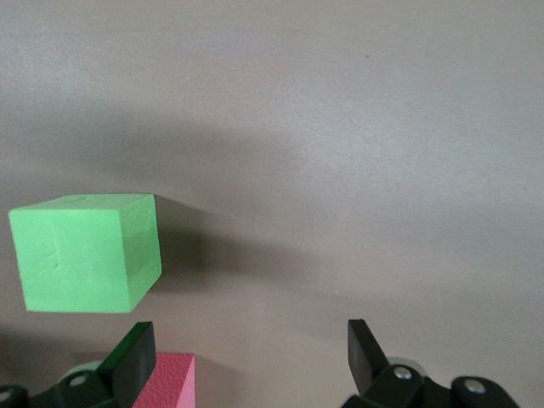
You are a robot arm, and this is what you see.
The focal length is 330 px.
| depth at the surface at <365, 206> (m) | 0.235 |
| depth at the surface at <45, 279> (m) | 0.179 |
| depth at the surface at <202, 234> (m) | 0.237 |
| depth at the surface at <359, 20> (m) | 0.212 |
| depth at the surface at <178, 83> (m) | 0.217 |
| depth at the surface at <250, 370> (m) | 0.259 |
